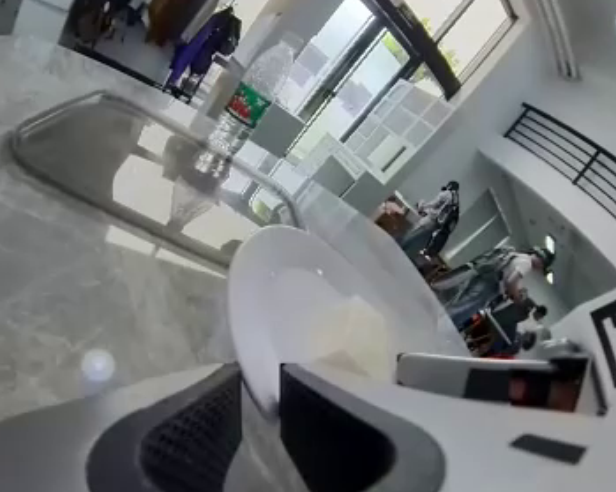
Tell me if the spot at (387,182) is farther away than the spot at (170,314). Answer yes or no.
Yes
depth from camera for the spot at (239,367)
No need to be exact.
About 0.1 m
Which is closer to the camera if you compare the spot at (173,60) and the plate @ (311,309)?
The plate @ (311,309)
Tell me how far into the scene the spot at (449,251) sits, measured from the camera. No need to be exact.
About 5.8 m
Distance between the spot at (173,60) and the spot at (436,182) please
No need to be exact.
About 4.3 m
